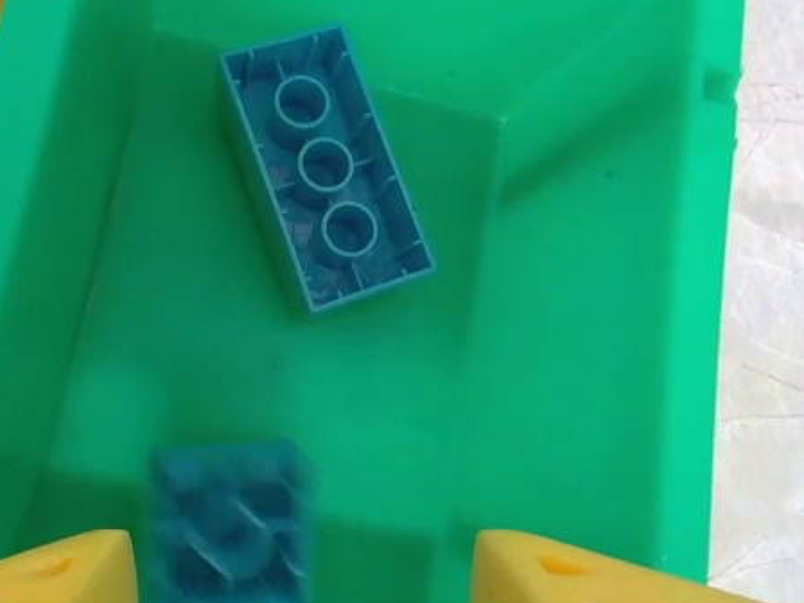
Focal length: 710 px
Which vertical direction in the frame gets the small blue brick near (232, 528) over to the green bin near (578, 318)?
a: down
b: up
b
is the long blue brick near (327, 166) within 2 inches of the gripper axis?
a: No
b: Yes
b
For the long blue brick near (327, 166) to end up at the green bin near (578, 318), does it shift right or left?
a: right
b: left
a
When the green bin near (578, 318) is moved to the small blue brick near (232, 528), does it go right or left in the photo?
a: right
b: left
b
Would the fingertips overshoot the long blue brick near (327, 166) if the gripper advanced 8.1 inches?
a: Yes
b: No
a
If the gripper were moved 0.9 inches forward, would its fingertips stop short of the green bin near (578, 318)?
a: Yes
b: No
a
